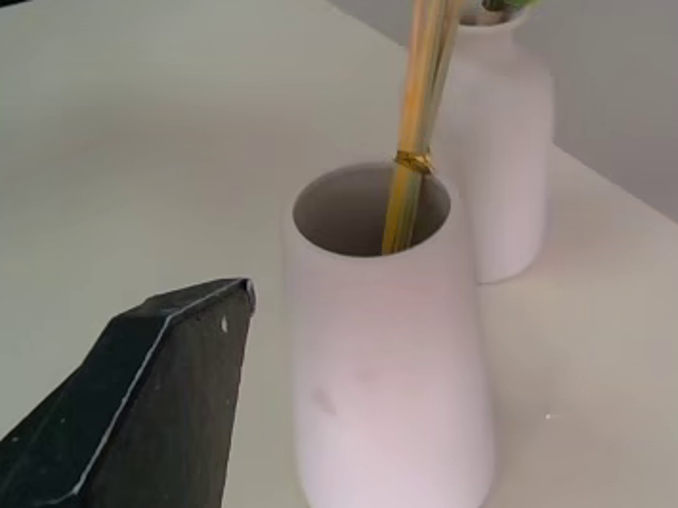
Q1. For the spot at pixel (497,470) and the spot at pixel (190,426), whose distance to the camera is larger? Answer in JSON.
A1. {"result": "spot at pixel (497,470)"}

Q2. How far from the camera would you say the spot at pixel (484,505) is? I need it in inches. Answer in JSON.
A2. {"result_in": 11.6}

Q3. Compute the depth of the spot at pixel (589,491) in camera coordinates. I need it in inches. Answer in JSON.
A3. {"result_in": 11.5}

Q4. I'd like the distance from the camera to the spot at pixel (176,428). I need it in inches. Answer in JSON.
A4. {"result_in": 3.1}

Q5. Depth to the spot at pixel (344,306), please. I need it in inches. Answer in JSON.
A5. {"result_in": 8.7}

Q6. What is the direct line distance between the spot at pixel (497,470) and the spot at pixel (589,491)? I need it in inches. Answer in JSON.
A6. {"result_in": 1.4}

